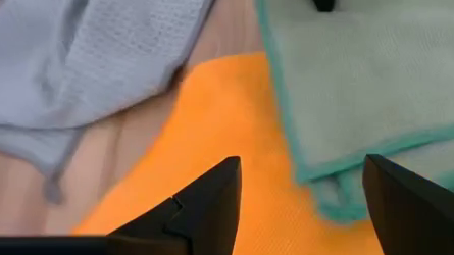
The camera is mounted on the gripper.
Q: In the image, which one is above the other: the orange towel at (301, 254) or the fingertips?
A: the fingertips
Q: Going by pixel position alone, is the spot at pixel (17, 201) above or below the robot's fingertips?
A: below
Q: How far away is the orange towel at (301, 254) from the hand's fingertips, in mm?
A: 79 mm
